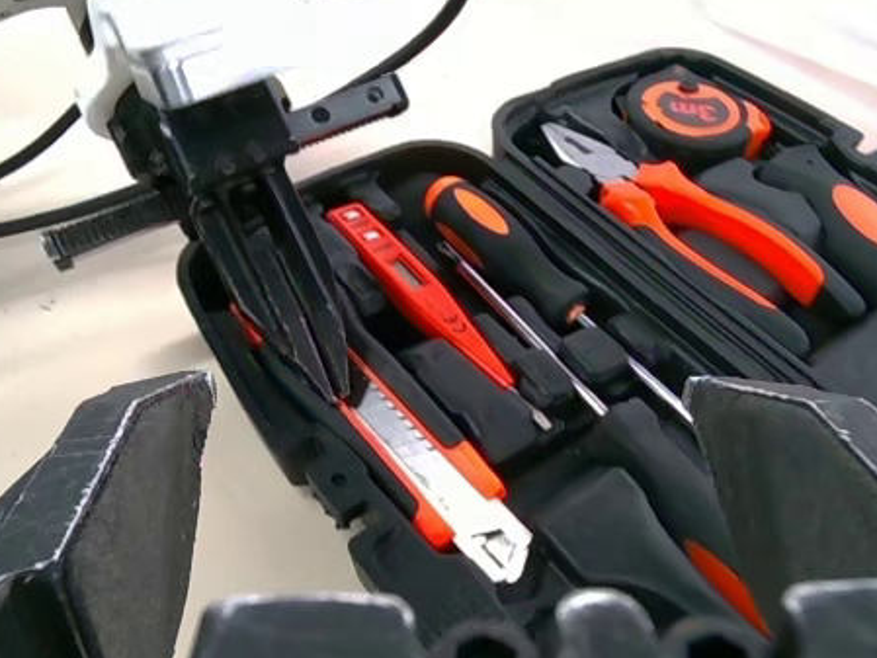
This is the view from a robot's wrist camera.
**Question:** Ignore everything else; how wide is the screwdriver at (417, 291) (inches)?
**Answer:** Roughly 0.7 inches.

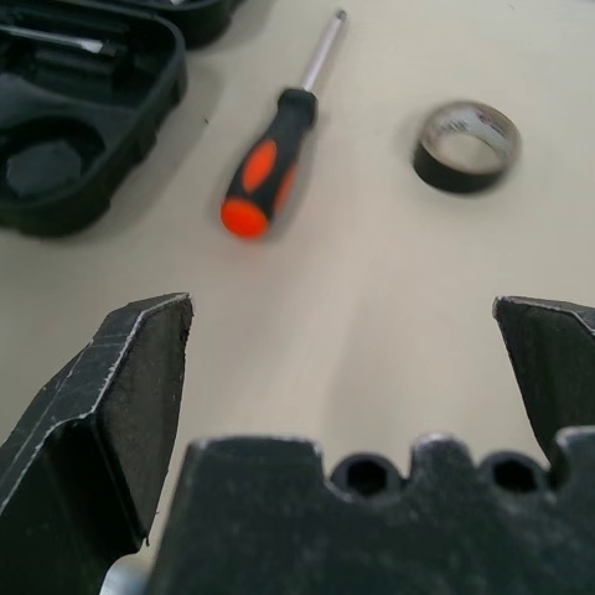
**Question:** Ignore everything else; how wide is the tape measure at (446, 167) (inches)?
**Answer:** Roughly 1.9 inches.

